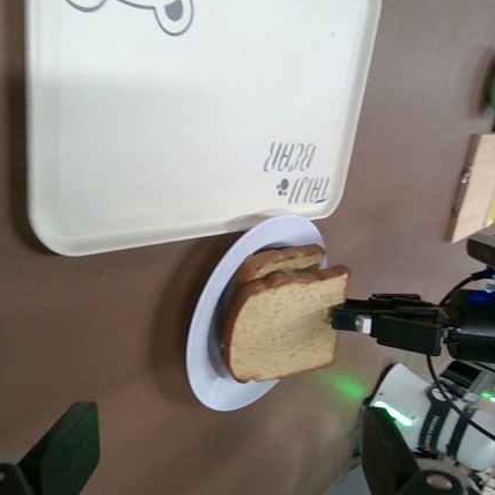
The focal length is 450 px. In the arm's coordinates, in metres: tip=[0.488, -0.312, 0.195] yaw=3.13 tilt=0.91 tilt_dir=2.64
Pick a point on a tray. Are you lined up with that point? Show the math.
Tray: pixel (175, 116)
Spot straight below the gripper: (5, 266)
Offset right in the picture ≈ 0.144 m
Offset up in the picture ≈ 0.075 m
Picture right, in the arm's axes = (cos(yaw), sin(yaw)) = (cos(3.13), sin(3.13)) = (-1.000, 0.012)
Picture up, in the arm's axes = (-sin(yaw), cos(yaw)) = (-0.012, -1.000)
Move = offset right × picture right + offset up × picture up = 0.144 × (-1.000, 0.012) + 0.075 × (-0.012, -1.000) = (-0.145, -0.073) m
New position = tip + move = (0.488, -0.312) + (-0.145, -0.073) = (0.343, -0.385) m
Distance to move = √((-0.145)² + (-0.073)²) = 0.162 m
Lined up (within 0.02 m)? 0.162 ≥ 0.02, so no
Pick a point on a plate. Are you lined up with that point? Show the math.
Plate: pixel (202, 360)
Spot straight below the gripper: (5, 266)
Offset right in the picture ≈ 0.133 m
Offset up in the picture ≈ -0.143 m
Picture right, in the arm's axes = (cos(yaw), sin(yaw)) = (cos(3.13), sin(3.13)) = (-1.000, 0.012)
Picture up, in the arm's axes = (-sin(yaw), cos(yaw)) = (-0.012, -1.000)
Move = offset right × picture right + offset up × picture up = 0.133 × (-1.000, 0.012) + (-0.143) × (-0.012, -1.000) = (-0.131, 0.145) m
New position = tip + move = (0.488, -0.312) + (-0.131, 0.145) = (0.357, -0.167) m
Distance to move = √((-0.131)² + 0.145²) = 0.195 m
Lined up (within 0.02 m)? 0.195 ≥ 0.02, so no
